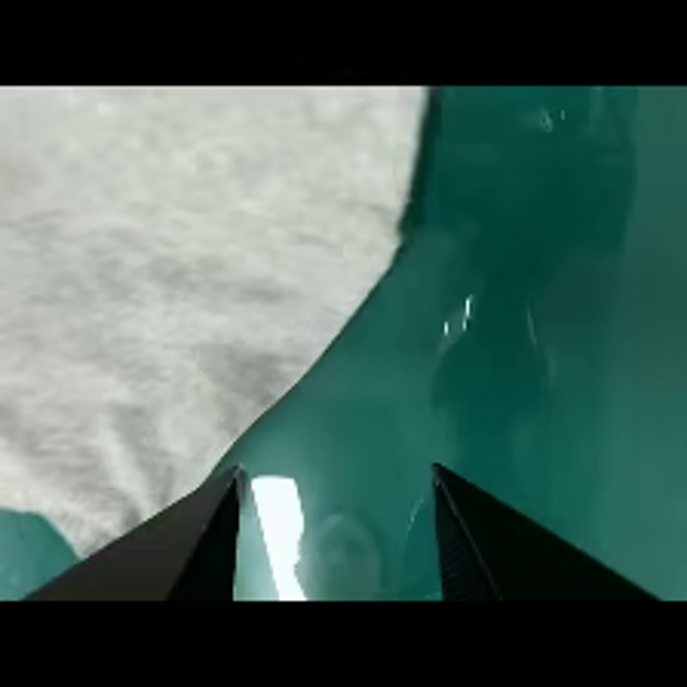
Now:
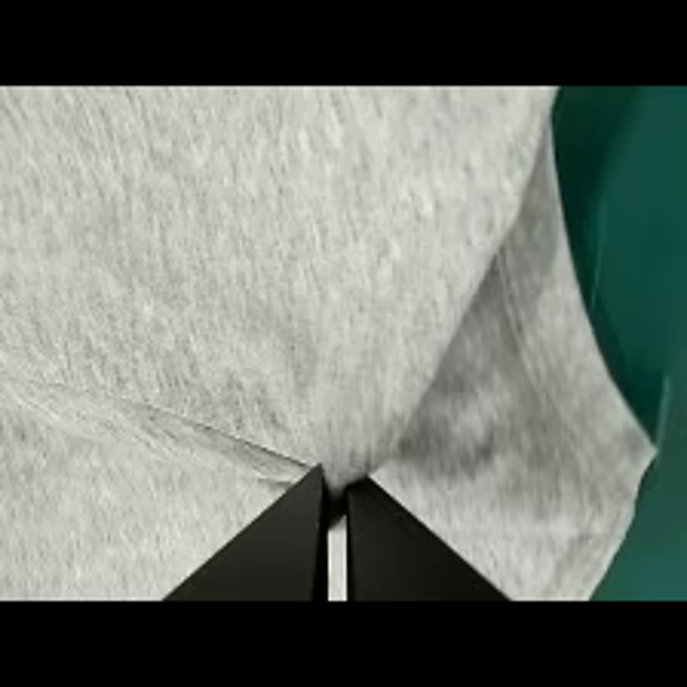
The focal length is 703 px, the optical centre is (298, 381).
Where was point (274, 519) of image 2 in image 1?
on the gripper
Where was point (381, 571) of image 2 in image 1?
on the gripper
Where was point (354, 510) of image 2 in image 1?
on the gripper
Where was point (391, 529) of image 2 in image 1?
on the gripper
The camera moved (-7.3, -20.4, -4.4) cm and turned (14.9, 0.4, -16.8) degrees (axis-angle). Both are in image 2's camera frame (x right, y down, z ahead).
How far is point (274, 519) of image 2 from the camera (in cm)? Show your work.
Same point in image 1: it moves with the camera, so can't triangulate
Depth by eye ≈ 13.4 cm
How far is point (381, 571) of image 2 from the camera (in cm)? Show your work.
Same point in image 1: it moves with the camera, so can't triangulate
Depth by eye ≈ 11.4 cm
